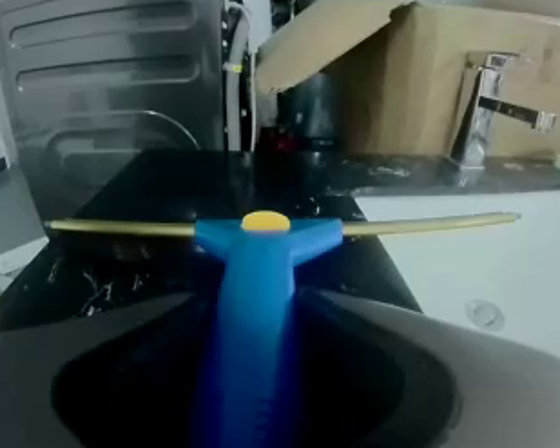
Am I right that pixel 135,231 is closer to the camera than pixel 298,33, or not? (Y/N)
Y.
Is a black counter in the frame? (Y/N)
Y.
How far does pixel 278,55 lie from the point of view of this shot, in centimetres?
Around 45.3 centimetres.
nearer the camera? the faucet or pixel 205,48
The faucet.
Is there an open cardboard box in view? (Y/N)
Y.
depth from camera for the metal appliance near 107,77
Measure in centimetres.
Around 39.9 centimetres.
